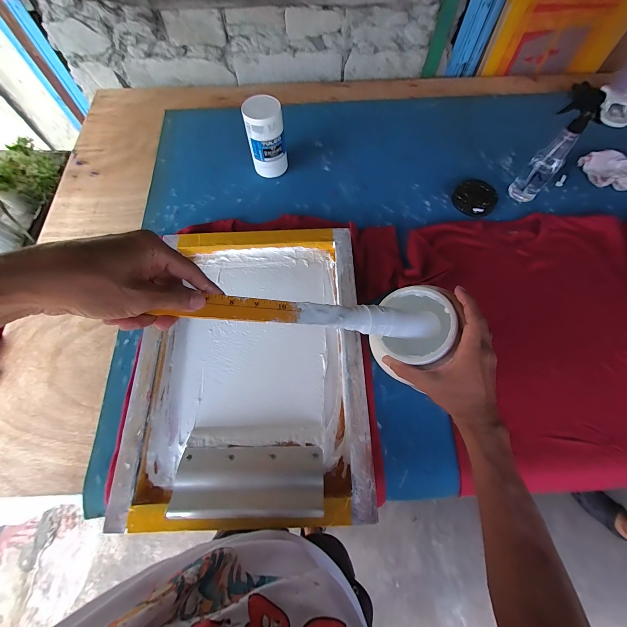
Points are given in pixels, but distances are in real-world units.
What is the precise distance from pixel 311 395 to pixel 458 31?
1.368 metres

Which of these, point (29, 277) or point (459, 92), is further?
point (459, 92)

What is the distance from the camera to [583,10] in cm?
92.6

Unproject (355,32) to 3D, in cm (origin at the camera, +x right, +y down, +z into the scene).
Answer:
(14.8, -98.0, 100.6)

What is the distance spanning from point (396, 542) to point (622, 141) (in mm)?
1697

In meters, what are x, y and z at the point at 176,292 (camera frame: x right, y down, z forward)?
(-0.126, -0.019, 0.265)

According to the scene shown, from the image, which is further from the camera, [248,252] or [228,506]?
[248,252]

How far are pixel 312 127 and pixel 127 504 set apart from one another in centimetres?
103.8

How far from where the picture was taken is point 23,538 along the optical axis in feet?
4.136

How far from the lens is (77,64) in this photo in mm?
1053

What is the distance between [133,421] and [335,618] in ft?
1.530

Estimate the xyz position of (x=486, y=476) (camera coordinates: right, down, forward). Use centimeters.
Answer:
(19.9, 18.7, 33.2)

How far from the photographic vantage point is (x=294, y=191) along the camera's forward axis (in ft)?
2.665

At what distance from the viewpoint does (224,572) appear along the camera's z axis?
0.316m

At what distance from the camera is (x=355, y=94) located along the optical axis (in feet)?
3.260

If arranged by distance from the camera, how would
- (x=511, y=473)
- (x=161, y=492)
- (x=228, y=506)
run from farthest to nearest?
1. (x=161, y=492)
2. (x=228, y=506)
3. (x=511, y=473)

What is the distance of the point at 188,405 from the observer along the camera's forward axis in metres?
0.586

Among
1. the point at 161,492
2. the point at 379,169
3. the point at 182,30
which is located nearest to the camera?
the point at 161,492

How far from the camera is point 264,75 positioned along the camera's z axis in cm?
110.2

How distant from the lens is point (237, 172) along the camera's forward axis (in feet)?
2.785

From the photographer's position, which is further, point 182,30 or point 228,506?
point 182,30

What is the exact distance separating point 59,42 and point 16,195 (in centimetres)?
61.8

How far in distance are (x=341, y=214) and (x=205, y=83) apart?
0.866 metres
